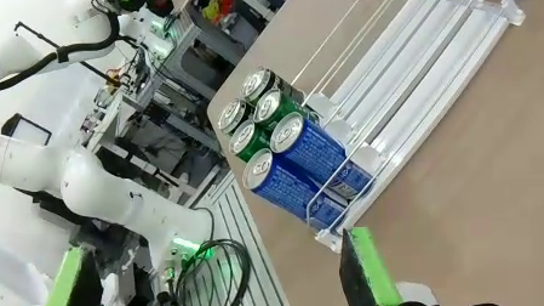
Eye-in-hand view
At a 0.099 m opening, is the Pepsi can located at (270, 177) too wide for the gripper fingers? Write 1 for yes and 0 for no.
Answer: 0
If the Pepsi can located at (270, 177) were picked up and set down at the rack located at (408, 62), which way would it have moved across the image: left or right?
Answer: right
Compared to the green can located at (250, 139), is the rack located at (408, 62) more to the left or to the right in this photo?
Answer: right
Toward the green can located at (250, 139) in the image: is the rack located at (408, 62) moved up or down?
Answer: down
